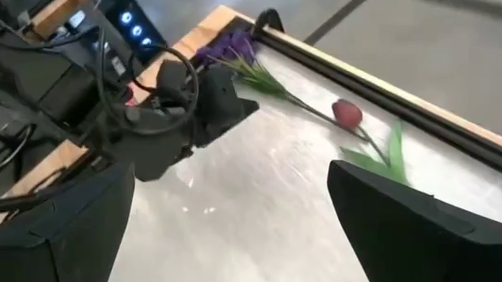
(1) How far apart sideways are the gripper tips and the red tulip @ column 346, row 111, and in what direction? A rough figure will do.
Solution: Right: 7 in.
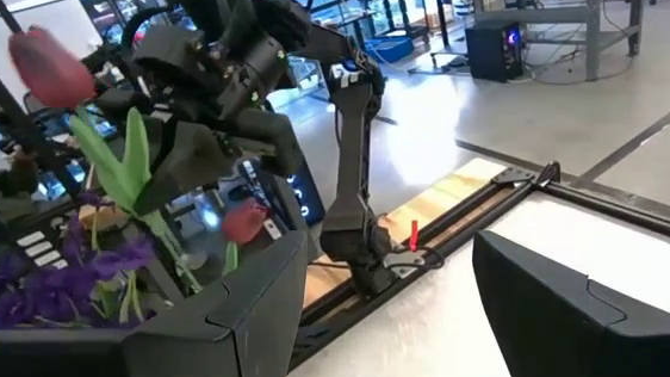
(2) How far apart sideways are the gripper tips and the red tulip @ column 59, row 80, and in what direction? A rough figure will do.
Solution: Left: 8 in.
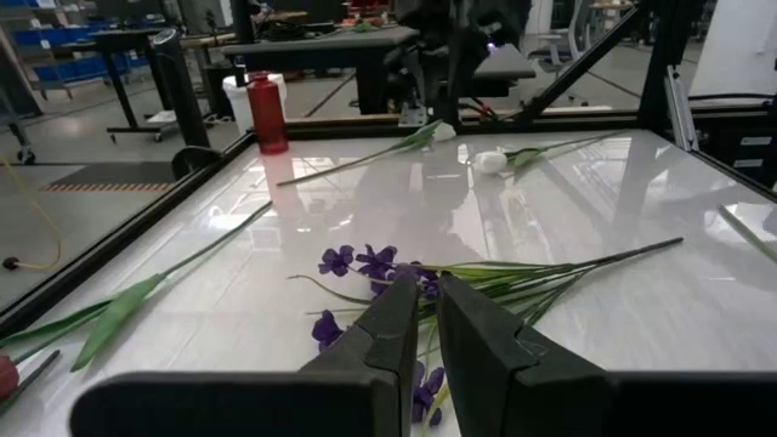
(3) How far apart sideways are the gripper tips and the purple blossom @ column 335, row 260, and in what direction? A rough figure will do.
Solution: Left: 2 in.
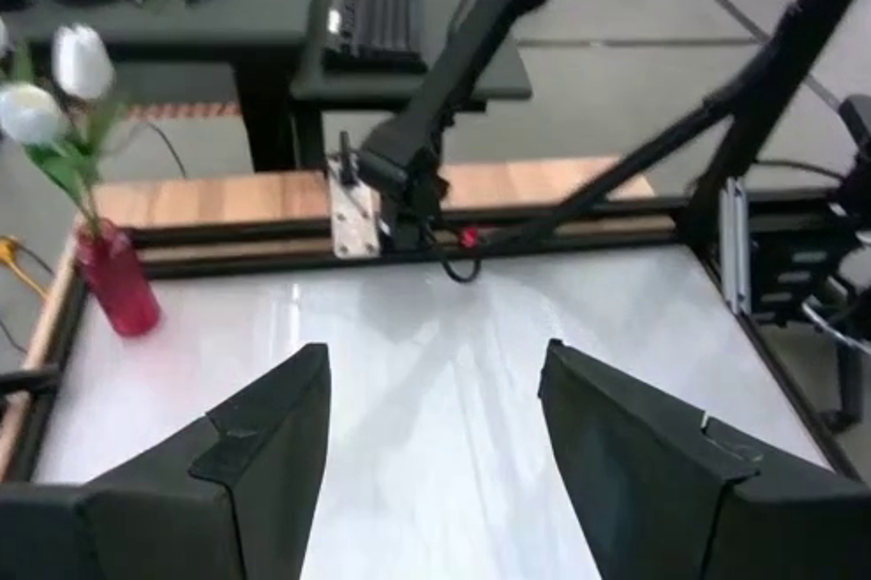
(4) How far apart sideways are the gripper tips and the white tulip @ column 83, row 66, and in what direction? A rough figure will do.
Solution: Left: 8 in.
